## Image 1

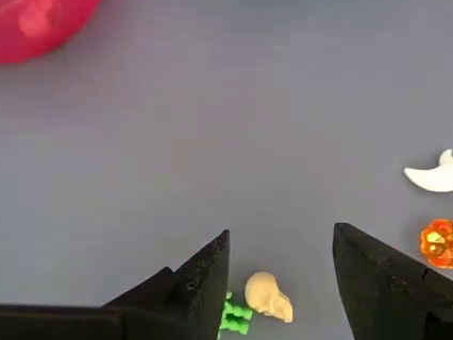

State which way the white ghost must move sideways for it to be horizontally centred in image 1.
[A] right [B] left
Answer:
[B]
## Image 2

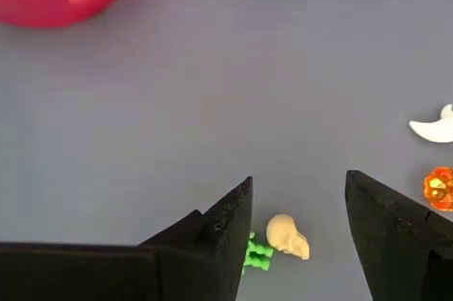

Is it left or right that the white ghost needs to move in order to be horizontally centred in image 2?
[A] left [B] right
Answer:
[A]
